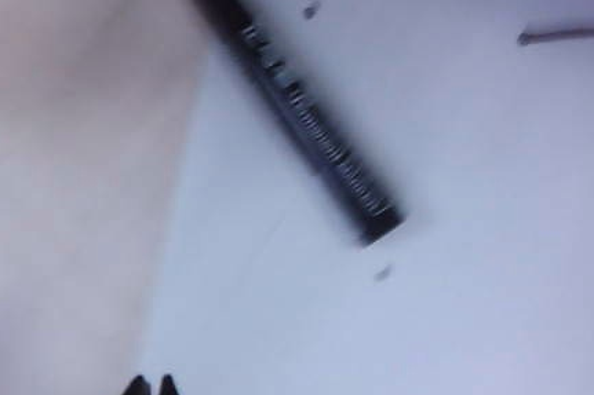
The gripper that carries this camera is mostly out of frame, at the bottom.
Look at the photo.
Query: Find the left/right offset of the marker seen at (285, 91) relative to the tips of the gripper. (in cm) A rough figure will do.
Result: It comes to 3 cm right.
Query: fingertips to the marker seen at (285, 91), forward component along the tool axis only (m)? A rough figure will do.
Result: Approximately 0.15 m.
